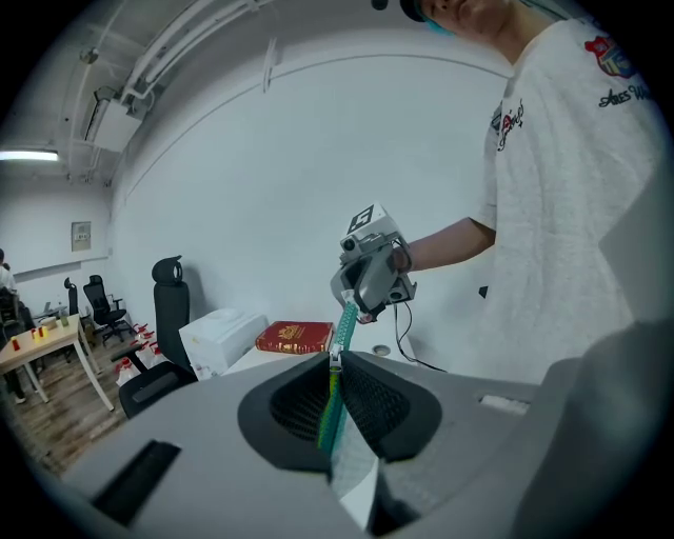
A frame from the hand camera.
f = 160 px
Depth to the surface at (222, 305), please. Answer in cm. 81.4 centimeters.
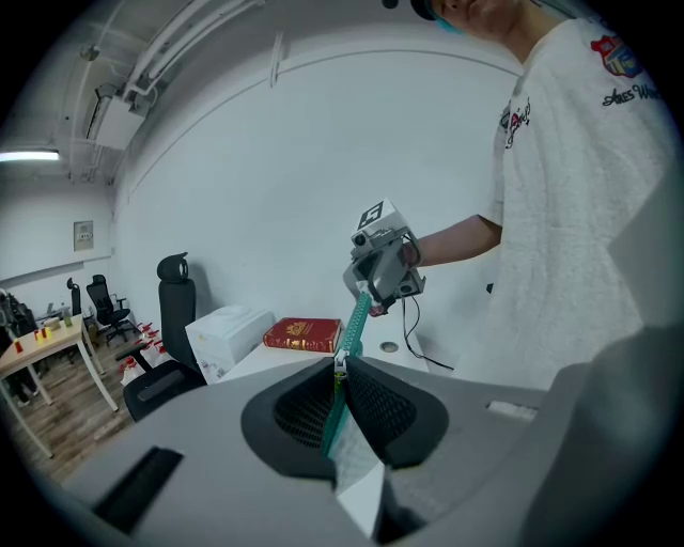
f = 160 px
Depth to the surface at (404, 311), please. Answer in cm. 63.2 centimeters.
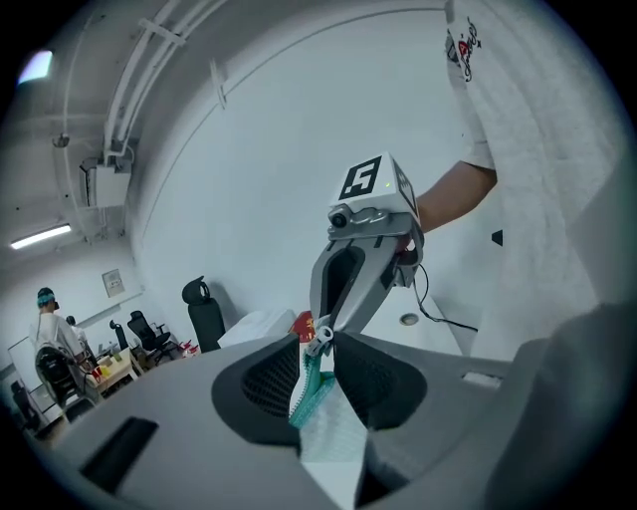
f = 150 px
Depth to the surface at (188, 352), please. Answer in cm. 122.0 centimeters.
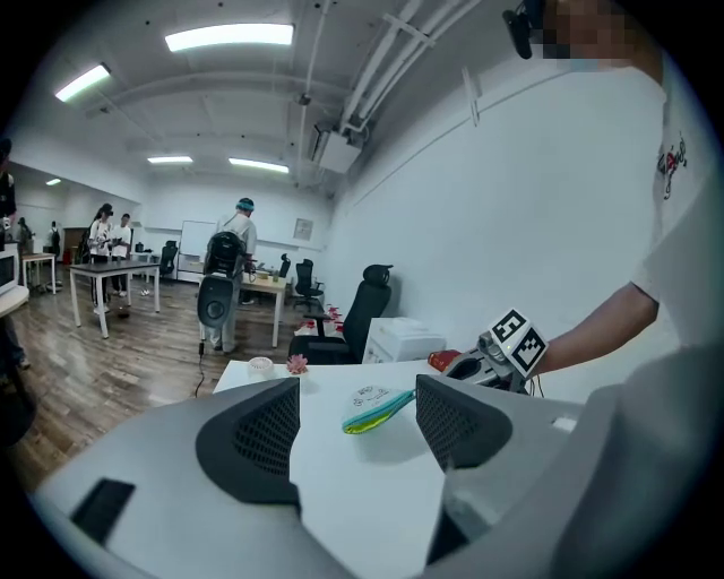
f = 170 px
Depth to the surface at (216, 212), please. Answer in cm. 342.1 centimeters.
